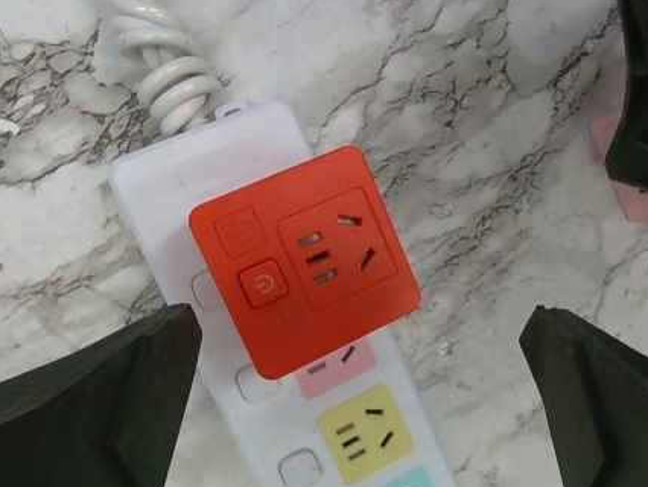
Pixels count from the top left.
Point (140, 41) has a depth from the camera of 10.4 in.
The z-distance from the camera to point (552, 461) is 12.0 in.
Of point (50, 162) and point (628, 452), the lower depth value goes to point (628, 452).
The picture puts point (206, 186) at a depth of 9.6 in.
